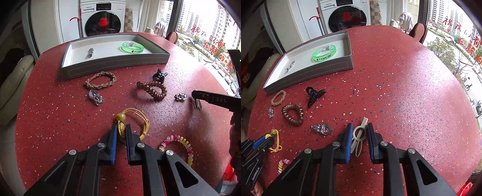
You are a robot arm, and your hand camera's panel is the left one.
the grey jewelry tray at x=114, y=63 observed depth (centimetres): 19.6
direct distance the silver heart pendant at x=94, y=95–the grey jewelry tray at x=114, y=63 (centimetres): 9.2
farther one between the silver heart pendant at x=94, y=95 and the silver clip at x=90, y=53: silver clip
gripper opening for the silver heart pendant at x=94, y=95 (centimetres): 1.6
